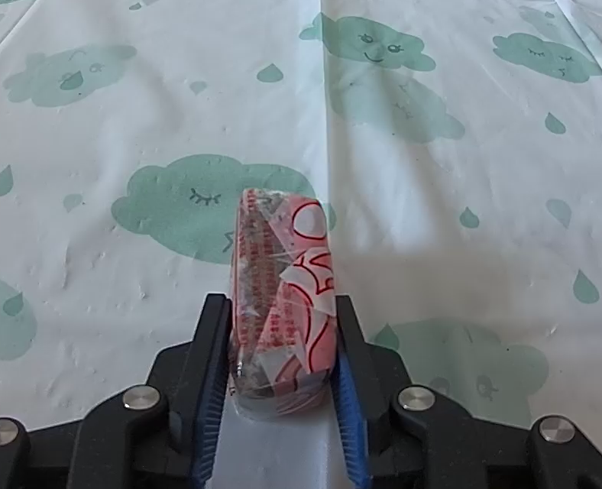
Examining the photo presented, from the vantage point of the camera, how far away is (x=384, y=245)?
14.9cm

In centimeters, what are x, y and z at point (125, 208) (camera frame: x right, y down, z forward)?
(-5.9, -1.1, 15.1)

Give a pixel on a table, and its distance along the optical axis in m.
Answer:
[145,84], 0.187 m

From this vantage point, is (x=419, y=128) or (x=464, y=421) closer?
(x=464, y=421)

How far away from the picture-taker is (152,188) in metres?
0.157

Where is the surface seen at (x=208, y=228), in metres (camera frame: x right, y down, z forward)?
(-0.030, -0.005, 0.149)

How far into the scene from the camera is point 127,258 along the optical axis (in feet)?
0.462

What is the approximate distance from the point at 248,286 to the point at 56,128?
124mm

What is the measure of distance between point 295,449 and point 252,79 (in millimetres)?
148

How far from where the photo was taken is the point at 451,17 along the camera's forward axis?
236mm

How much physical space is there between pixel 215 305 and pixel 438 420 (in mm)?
58

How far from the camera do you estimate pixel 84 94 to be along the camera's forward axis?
0.182 meters

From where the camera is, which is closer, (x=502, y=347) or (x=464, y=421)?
(x=464, y=421)

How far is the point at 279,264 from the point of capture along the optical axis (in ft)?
0.350

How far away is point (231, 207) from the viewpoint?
0.154 meters

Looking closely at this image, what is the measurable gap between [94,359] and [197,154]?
0.082 meters

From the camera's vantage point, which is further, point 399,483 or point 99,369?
point 99,369

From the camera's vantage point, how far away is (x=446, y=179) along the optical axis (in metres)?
0.167
